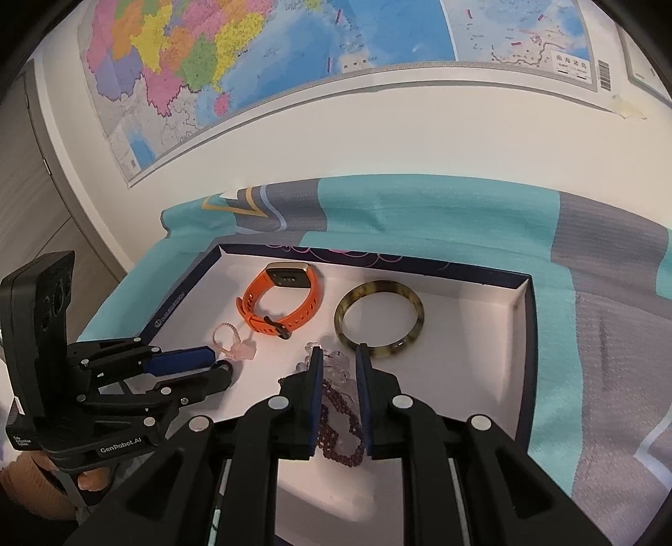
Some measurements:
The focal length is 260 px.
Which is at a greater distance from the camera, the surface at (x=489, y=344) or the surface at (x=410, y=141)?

I'd go with the surface at (x=410, y=141).

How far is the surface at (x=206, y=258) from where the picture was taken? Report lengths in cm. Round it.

The depth is 26cm.

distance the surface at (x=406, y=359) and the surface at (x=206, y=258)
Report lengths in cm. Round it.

The distance is about 23cm.

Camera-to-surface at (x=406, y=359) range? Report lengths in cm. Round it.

Roughly 15cm from the viewpoint.

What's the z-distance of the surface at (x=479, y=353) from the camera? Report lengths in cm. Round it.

I'd estimate 14cm.

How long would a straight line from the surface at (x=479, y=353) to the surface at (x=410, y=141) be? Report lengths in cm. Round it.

Looks like 20cm.

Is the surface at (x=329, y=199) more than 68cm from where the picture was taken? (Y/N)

N

